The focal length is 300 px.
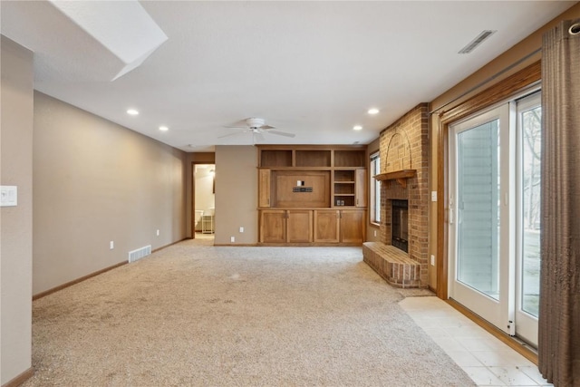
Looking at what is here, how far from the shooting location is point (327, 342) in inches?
94.9

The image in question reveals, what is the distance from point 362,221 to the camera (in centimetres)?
703

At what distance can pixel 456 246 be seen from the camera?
3.26 m

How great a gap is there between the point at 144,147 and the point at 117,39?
13.7ft

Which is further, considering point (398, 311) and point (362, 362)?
point (398, 311)

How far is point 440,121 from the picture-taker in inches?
135

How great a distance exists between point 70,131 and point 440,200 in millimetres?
4631

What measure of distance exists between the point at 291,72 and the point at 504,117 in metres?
1.85

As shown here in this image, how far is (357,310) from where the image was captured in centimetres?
308

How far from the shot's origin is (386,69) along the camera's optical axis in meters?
2.75

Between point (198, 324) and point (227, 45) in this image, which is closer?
point (227, 45)

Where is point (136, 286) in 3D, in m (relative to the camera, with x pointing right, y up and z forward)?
(-1.95, -1.19, 3.85)

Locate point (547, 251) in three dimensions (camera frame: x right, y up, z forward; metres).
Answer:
(1.55, -0.35, 1.82)

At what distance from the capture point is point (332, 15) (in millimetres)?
1917

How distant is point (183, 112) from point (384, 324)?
3604mm

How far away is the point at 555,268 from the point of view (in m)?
1.75

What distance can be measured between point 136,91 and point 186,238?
5.26 metres

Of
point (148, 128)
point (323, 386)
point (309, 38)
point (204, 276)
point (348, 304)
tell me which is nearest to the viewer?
point (323, 386)

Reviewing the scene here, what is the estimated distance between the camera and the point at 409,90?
331 centimetres

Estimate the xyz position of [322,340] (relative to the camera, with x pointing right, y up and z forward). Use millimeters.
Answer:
(260, -1185, 2441)

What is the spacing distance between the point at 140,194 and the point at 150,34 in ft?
13.7

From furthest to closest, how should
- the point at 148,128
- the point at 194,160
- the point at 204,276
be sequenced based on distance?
the point at 194,160 > the point at 148,128 > the point at 204,276

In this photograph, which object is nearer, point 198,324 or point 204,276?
point 198,324
